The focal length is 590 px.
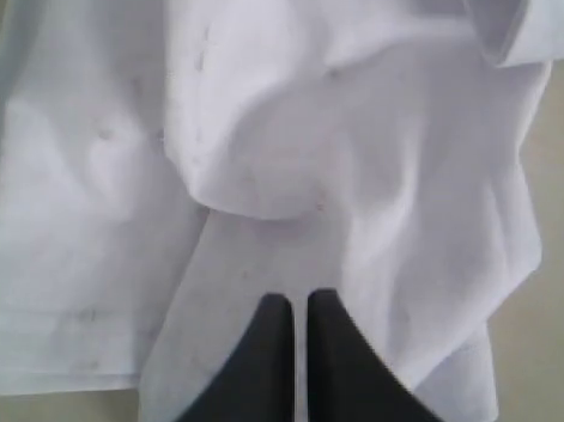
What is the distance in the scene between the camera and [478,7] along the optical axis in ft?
0.595

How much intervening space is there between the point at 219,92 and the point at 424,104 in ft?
0.217

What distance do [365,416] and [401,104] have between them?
133 millimetres

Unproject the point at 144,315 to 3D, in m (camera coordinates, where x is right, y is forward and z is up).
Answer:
(-0.050, 0.219, -0.038)

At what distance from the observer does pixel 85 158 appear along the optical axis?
0.213 meters

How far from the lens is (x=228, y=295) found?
0.197 metres

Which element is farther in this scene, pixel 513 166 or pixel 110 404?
pixel 110 404

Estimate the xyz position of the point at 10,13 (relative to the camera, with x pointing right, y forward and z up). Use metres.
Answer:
(-0.112, 0.243, 0.081)

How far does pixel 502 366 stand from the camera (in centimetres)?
18.8

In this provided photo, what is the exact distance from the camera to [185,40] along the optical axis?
16.9 centimetres

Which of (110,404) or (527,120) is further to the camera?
(110,404)

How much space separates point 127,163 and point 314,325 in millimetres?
135

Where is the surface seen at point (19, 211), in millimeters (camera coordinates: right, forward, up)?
(-93, 214, 0)

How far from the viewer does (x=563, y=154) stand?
7.28 inches

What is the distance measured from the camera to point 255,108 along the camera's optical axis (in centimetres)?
19.5

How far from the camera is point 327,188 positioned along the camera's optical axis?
18.3cm

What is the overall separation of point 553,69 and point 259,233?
0.109 meters

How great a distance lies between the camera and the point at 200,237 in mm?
213

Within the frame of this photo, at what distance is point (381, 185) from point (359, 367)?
0.098m

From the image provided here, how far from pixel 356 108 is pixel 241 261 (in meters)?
0.064
